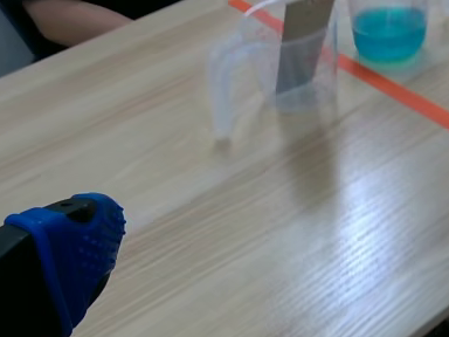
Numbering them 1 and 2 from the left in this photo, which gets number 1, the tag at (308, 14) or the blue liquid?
the tag
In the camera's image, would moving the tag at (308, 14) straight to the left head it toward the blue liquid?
no
